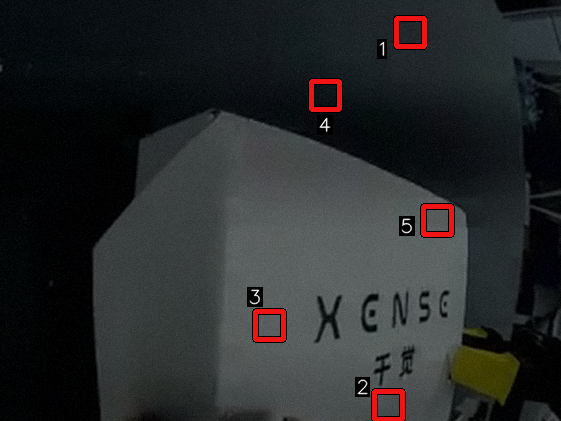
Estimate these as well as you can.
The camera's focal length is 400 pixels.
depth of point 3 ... 10.1 cm.
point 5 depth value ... 18.9 cm.
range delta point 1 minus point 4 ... 8.7 cm.
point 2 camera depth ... 15.0 cm.
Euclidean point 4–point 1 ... 14.9 cm.
